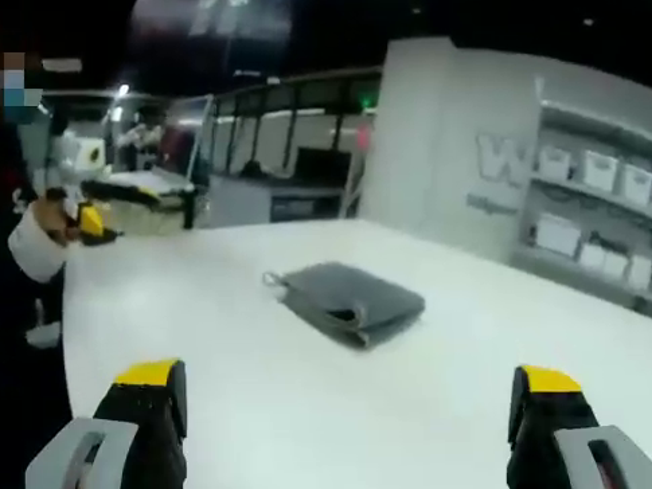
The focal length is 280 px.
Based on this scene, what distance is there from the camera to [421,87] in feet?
8.002

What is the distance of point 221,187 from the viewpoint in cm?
268.4

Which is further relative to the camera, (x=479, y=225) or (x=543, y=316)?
(x=479, y=225)

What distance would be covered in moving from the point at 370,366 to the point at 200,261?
41.5 centimetres

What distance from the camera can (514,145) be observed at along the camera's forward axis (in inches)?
83.79

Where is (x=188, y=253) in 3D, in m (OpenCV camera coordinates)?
(-0.317, 0.021, 0.605)

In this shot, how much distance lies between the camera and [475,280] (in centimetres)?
73.7

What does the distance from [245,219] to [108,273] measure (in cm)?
216.8

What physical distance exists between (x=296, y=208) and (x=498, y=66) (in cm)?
250.3

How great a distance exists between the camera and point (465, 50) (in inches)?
85.98

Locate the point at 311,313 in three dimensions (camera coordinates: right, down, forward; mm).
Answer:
(-23, 105, 423)

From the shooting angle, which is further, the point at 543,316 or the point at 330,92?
the point at 330,92

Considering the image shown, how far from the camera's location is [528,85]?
74.87 inches

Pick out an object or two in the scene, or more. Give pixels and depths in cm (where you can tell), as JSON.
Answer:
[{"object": "worktop", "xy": [457, 413], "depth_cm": 25.8}, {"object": "towel", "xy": [351, 300]}]

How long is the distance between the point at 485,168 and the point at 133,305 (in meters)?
2.798

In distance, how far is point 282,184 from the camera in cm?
254.5

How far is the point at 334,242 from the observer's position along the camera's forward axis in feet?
2.935

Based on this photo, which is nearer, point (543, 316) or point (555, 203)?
point (543, 316)
